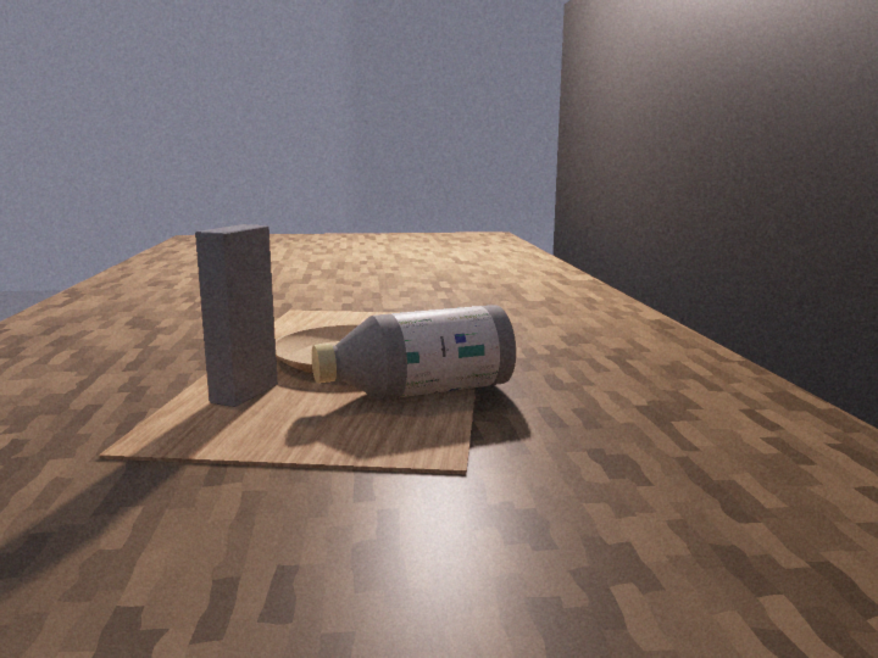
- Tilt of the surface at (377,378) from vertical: 13°
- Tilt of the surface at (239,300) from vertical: 0°
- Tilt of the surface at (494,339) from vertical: 25°
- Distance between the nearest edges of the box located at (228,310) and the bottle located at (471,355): 0.047 m
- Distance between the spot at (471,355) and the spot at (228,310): 0.190 m
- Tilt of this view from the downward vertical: 76°
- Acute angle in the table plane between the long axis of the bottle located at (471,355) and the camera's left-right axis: 22°
